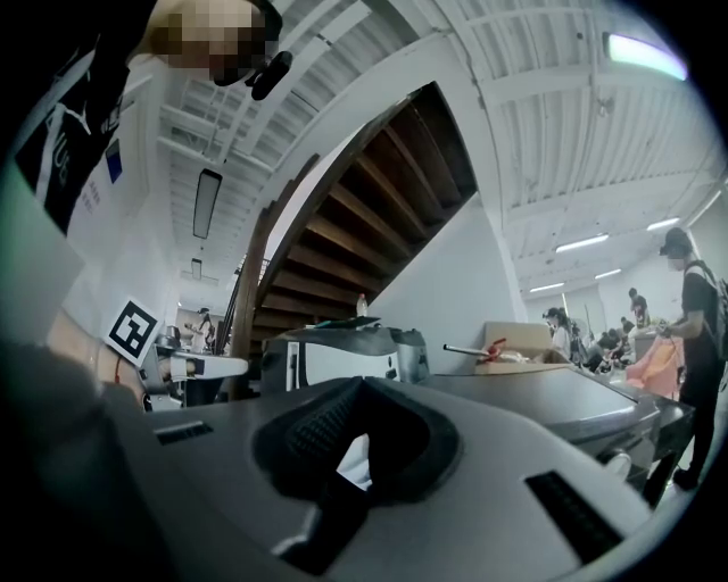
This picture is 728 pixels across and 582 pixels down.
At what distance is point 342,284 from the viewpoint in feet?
6.11

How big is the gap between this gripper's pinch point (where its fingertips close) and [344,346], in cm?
56.4

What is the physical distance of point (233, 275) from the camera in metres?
3.35

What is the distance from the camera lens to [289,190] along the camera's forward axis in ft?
4.30

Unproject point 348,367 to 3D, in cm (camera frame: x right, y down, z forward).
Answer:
(-6.1, 28.3, 61.2)

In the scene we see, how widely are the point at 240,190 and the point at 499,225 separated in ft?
11.23

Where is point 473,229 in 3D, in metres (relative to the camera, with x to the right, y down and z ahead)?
(1.182, -0.692, 1.613)

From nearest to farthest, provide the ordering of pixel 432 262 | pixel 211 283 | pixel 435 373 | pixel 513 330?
pixel 513 330
pixel 435 373
pixel 432 262
pixel 211 283

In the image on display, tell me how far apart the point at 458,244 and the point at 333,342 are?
1.68m

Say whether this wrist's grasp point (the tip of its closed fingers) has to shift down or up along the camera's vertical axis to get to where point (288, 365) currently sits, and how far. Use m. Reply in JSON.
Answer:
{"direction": "down", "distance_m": 0.271}

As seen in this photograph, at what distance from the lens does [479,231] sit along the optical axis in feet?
5.19

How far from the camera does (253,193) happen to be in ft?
5.52

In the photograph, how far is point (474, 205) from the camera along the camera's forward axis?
1641 mm

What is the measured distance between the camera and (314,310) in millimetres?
1806

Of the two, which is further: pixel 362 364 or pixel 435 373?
pixel 435 373

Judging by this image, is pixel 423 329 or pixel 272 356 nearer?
pixel 272 356

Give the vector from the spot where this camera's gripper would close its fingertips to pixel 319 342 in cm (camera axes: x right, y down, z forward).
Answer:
(-17.8, 15.0, 55.8)

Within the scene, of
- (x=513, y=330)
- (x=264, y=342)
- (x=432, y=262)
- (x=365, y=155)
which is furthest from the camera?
(x=432, y=262)

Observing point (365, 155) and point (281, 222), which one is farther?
point (281, 222)

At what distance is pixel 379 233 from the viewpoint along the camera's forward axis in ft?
4.87

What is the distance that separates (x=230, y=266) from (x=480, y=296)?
167.26 inches

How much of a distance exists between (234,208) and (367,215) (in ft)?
6.31

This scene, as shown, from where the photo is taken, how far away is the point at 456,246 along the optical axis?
168.2 centimetres

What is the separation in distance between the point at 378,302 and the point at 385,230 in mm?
919

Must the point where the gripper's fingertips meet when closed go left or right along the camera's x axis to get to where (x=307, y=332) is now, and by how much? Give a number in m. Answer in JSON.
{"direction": "left", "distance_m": 0.250}

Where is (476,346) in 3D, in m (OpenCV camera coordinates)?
(1.055, 0.508, 1.420)

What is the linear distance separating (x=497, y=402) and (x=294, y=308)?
169.1 centimetres
